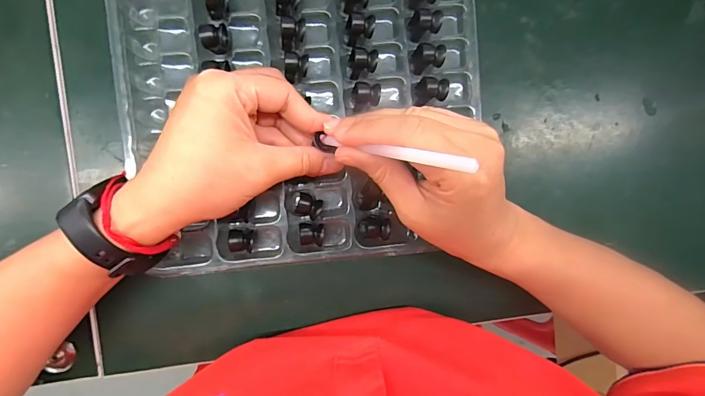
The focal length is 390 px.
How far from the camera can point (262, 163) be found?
0.22 metres

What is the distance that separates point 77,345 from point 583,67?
0.45 metres

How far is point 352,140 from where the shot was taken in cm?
21.9

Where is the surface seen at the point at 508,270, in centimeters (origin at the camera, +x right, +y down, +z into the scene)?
(10.1, 4.7, 25.4)

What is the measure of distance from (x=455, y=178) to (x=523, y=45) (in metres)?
0.19

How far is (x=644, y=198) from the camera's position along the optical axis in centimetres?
33.8

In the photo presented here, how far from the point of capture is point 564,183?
336 mm

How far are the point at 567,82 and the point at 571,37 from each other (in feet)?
0.12

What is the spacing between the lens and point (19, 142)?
0.29 meters

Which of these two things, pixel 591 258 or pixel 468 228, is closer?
pixel 468 228

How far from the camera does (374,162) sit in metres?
0.22

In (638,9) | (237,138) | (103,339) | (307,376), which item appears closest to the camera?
(237,138)

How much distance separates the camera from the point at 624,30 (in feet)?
1.07

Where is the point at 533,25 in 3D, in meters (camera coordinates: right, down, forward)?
(0.148, -0.141, 0.322)

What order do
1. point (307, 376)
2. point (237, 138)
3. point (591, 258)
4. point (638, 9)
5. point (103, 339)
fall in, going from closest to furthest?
1. point (237, 138)
2. point (307, 376)
3. point (591, 258)
4. point (103, 339)
5. point (638, 9)

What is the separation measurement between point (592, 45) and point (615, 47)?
21 millimetres

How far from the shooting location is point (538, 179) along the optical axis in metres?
0.33

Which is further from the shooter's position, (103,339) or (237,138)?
(103,339)

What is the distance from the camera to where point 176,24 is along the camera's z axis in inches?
11.11

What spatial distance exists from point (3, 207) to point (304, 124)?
23.6 cm

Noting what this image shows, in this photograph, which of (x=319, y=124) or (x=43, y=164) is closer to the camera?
(x=319, y=124)

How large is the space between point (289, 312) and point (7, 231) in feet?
0.70

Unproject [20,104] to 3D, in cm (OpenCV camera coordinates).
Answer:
(-24.3, -6.9, 28.8)
